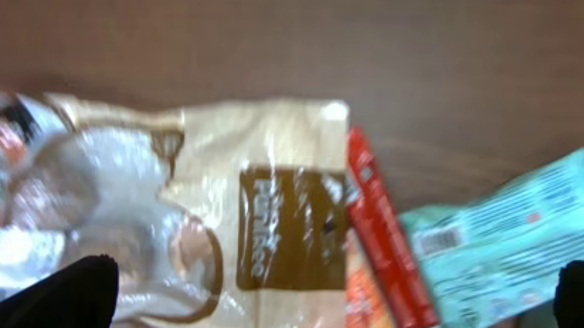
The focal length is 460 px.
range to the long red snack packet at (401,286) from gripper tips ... 190 mm
